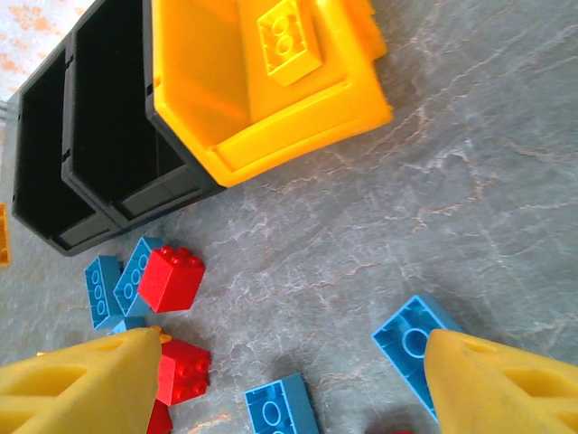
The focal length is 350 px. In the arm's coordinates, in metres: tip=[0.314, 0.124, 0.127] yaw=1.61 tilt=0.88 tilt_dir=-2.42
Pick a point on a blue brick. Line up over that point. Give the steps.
Blue brick: pixel (133, 306)
Going straight down, the gripper lands at: (413, 318)
Gap right in the picture ≈ -0.234 m
Gap up in the picture ≈ -0.003 m
Picture right, in the arm's axes = (cos(yaw), sin(yaw)) = (cos(1.61), sin(1.61)) = (-0.039, 0.999)
Picture up, in the arm's axes = (-sin(yaw), cos(yaw)) = (-0.999, -0.039)
Move = gap right * picture right + gap up * picture up = -0.234 * (-0.039, 0.999) + (-0.003) * (-0.999, -0.039) = (0.012, -0.234) m
Target = tip + move = (0.314, 0.124) + (0.012, -0.234) = (0.326, -0.110) m
Length of the move = sqrt(0.012^2 + (-0.234)^2) = 0.234 m
Lined up already (within 0.02 m)? 0.234 >= 0.02, so no
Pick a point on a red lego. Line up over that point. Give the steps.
Red lego: pixel (173, 273)
Going straight down, the gripper lands at: (413, 318)
Gap right in the picture ≈ -0.171 m
Gap up in the picture ≈ 0.024 m
Picture right, in the arm's axes = (cos(yaw), sin(yaw)) = (cos(1.61), sin(1.61)) = (-0.039, 0.999)
Picture up, in the arm's axes = (-sin(yaw), cos(yaw)) = (-0.999, -0.039)
Move = gap right * picture right + gap up * picture up = -0.171 * (-0.039, 0.999) + 0.024 * (-0.999, -0.039) = (-0.017, -0.172) m
Target = tip + move = (0.314, 0.124) + (-0.017, -0.172) = (0.297, -0.048) m
Length of the move = sqrt((-0.017)^2 + (-0.172)^2) = 0.173 m
Lined up already (within 0.02 m)? 0.173 >= 0.02, so no
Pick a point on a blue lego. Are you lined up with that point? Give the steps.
Blue lego: pixel (280, 407)
Going straight down, the gripper lands at: (413, 318)
Gap right in the picture ≈ -0.079 m
Gap up in the picture ≈ -0.053 m
Picture right, in the arm's axes = (cos(yaw), sin(yaw)) = (cos(1.61), sin(1.61)) = (-0.039, 0.999)
Picture up, in the arm's axes = (-sin(yaw), cos(yaw)) = (-0.999, -0.039)
Move = gap right * picture right + gap up * picture up = -0.079 * (-0.039, 0.999) + (-0.053) * (-0.999, -0.039) = (0.056, -0.077) m
Target = tip + move = (0.314, 0.124) + (0.056, -0.077) = (0.370, 0.047) m
Length of the move = sqrt(0.056^2 + (-0.077)^2) = 0.095 m
Lined up (within 0.02 m)? 0.095 >= 0.02, so no
